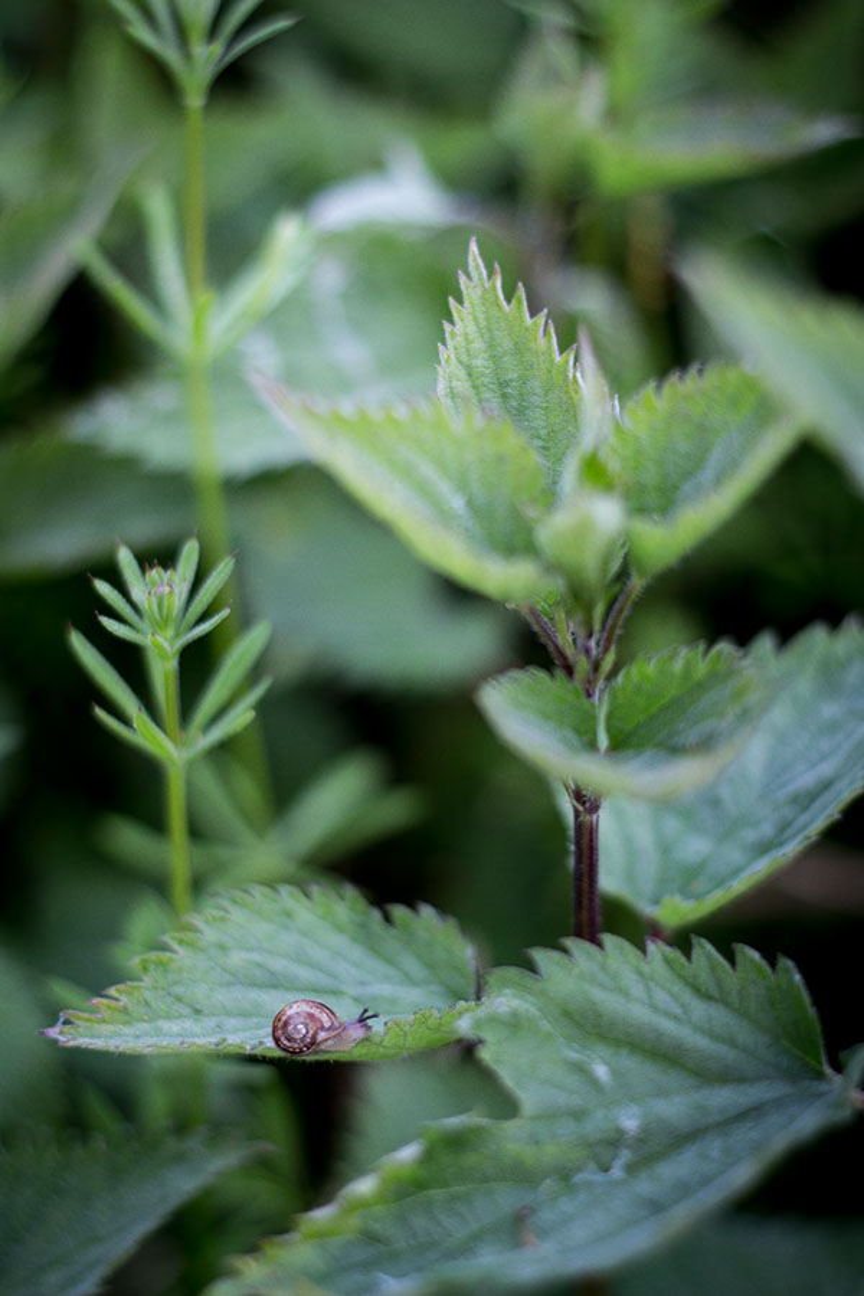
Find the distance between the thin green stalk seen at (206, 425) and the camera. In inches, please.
10.2

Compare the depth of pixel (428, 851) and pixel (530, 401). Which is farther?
pixel (428, 851)

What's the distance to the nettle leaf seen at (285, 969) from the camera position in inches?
7.0

